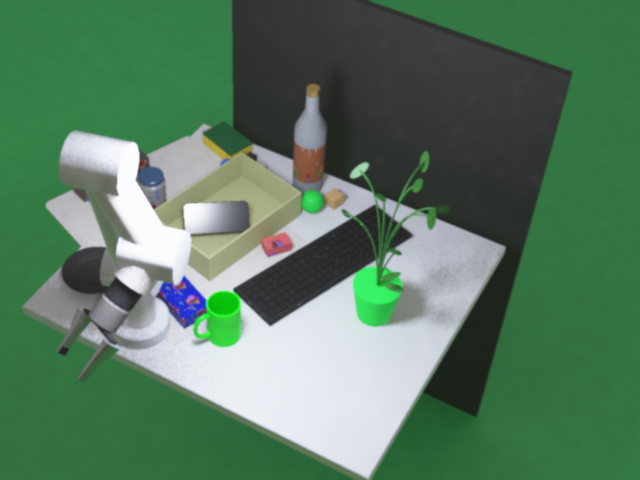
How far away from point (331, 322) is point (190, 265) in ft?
1.158

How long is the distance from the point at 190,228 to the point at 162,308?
0.243 m

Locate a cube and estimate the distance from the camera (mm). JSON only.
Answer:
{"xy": [334, 199], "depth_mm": 2563}

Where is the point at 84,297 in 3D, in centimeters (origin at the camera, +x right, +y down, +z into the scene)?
(-51.9, 12.7, 235.5)

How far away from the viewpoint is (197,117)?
4.193 metres

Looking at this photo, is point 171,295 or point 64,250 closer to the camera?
point 171,295

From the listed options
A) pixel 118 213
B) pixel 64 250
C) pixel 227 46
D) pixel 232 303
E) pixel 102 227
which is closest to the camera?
pixel 118 213

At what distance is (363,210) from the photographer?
101.93 inches

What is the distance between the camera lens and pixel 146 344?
7.400 ft

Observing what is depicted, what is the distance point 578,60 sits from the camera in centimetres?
458.3

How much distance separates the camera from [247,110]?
2.911 meters

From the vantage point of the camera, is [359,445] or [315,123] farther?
[315,123]

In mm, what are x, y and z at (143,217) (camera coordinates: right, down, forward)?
(-307, -39, 1858)

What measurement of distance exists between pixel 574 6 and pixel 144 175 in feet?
9.816

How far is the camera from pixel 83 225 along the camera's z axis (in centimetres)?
250.4

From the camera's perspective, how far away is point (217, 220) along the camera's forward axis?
8.111 ft

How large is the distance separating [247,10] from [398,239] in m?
0.703

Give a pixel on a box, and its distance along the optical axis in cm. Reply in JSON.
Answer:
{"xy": [276, 244], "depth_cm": 245.6}

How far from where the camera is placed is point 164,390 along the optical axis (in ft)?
10.796
